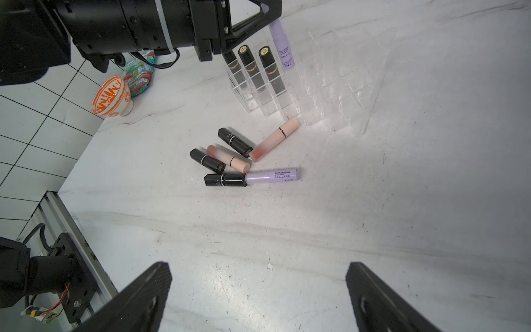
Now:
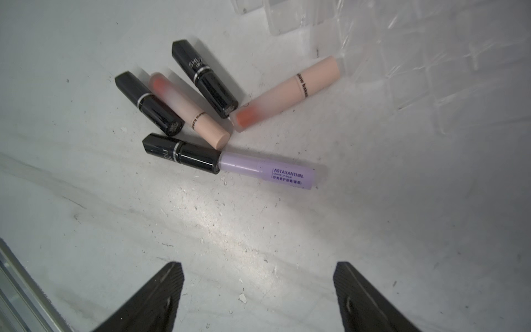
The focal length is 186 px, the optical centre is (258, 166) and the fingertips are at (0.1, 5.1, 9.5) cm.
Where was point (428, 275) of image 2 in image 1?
[381, 213]
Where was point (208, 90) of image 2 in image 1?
[237, 145]
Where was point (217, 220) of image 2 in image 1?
[247, 216]
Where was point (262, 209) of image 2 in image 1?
[274, 202]
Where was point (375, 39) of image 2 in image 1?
[312, 105]
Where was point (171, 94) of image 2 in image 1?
[218, 152]
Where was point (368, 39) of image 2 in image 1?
[310, 106]
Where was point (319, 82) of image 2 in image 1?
[290, 129]
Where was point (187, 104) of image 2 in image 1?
[226, 155]
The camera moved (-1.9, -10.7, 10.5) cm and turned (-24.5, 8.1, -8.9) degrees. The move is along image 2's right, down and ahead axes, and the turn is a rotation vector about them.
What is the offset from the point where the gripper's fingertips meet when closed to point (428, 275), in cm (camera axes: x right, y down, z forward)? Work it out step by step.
In image 1: (381, 213)
Lens distortion: small
Without the rotation = (381, 213) rotated by (24.5, -8.1, 8.9) degrees = (341, 147)
Parallax in y = 147 - 275 = -128 px
Pixels from centre = 147 - 166 = -19 px
Depth = (focal length × move down - pixels from centre × move ahead) / parallax = (186 × (-10.7) - (-19) × 10.5) / (-128) = (-1990.2 - (-199.5)) / (-128) = -1790.7 / (-128) = 14.0 cm
Right of the camera ≈ 12.9 cm
Down from the camera ≈ 7.7 cm
From the fingertips = (right, down, depth) - fingertips = (12.9, 7.7, 14.0) - (0.1, 5.1, 9.5) = (12.8, 2.6, 4.5) cm
Would closing now pinch that exact spot? no
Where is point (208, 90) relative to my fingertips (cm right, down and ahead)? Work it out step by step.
In image 1: (237, 145)
Lens distortion: small
Without the rotation = (237, 145) rotated by (24.5, -8.1, 8.9) degrees = (215, 46)
Parallax in y = 46 - 90 = -44 px
Pixels from centre = 46 - 166 = -120 px
Depth = (focal length × move down - pixels from centre × move ahead) / parallax = (186 × (-10.7) - (-120) × 10.5) / (-44) = (-1990.2 - (-1260)) / (-44) = -730.2 / (-44) = 16.6 cm
Right of the camera ≈ -4.4 cm
Down from the camera ≈ -6.2 cm
From the fingertips = (right, down, depth) - fingertips = (-4.4, -6.2, 16.6) - (0.1, 5.1, 9.5) = (-4.5, -11.3, 7.1) cm
Would closing now pinch that exact spot? no
